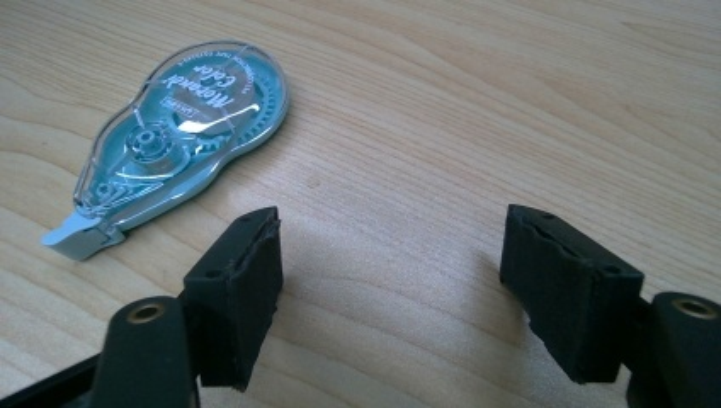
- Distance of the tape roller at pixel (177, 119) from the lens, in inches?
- 4.9 in
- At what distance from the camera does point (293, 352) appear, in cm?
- 9.6 cm
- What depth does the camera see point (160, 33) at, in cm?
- 16.5 cm
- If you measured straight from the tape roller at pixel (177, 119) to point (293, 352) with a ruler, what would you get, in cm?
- 8.5 cm
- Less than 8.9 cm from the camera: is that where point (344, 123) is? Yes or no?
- No
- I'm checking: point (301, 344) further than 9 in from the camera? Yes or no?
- No
